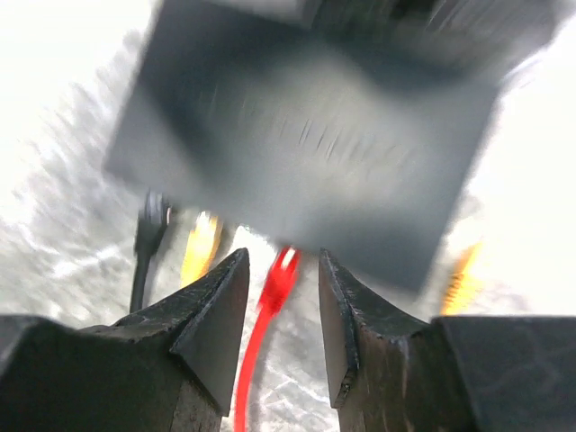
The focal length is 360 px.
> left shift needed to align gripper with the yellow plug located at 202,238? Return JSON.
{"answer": true}
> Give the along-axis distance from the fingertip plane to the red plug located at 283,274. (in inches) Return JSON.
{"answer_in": 0.2}
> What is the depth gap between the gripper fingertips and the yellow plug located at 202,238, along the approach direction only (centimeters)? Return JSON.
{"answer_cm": 2.1}
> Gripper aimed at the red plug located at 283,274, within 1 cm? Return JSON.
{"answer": false}
